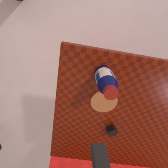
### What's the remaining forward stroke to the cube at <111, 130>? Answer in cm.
22.5 cm.

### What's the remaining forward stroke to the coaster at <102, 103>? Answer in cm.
24.9 cm.

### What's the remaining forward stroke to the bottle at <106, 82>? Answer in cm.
16.8 cm.

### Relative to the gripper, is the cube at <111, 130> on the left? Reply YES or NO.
NO.

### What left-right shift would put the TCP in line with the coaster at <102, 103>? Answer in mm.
Right: 108 mm.

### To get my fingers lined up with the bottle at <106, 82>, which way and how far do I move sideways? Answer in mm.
Right: 89 mm.

